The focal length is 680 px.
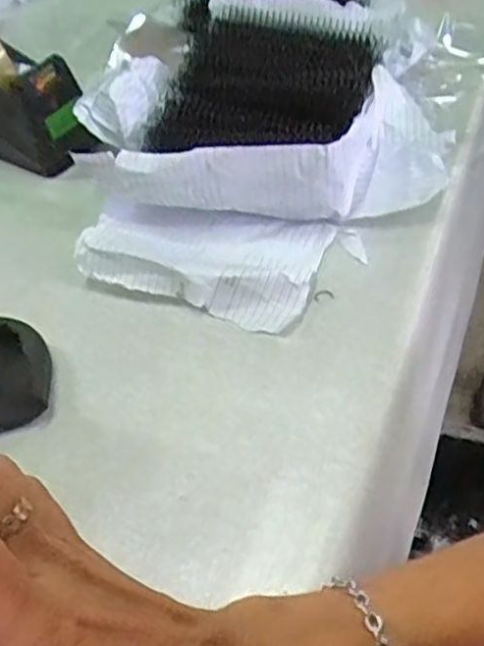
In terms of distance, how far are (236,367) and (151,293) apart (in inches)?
3.58

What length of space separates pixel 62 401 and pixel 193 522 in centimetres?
13.0

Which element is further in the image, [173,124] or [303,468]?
[173,124]

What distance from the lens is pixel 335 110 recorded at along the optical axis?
53.5cm

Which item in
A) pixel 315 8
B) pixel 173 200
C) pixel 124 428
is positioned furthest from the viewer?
pixel 315 8

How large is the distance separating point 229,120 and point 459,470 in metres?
0.587

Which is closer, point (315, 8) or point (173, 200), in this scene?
point (173, 200)

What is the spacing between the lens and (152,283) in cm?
49.6

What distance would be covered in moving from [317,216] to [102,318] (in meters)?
0.179

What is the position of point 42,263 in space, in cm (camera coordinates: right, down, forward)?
(-16.1, -4.8, 55.7)

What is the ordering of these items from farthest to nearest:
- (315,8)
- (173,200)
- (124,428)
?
(315,8)
(173,200)
(124,428)

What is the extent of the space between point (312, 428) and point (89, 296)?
0.673ft

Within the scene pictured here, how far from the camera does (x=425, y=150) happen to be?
51.6 cm

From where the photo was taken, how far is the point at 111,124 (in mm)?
558

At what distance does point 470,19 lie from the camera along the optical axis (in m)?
0.670

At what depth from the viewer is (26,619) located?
0.646 feet

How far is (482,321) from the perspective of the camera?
140.5 cm

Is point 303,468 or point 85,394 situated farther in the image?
point 85,394

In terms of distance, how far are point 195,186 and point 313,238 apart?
0.097 m

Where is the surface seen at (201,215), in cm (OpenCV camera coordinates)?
(-3.2, -8.5, 53.7)

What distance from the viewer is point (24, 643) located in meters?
0.197

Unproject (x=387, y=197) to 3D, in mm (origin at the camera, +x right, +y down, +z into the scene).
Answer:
(111, -96, 515)

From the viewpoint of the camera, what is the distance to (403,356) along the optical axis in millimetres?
447
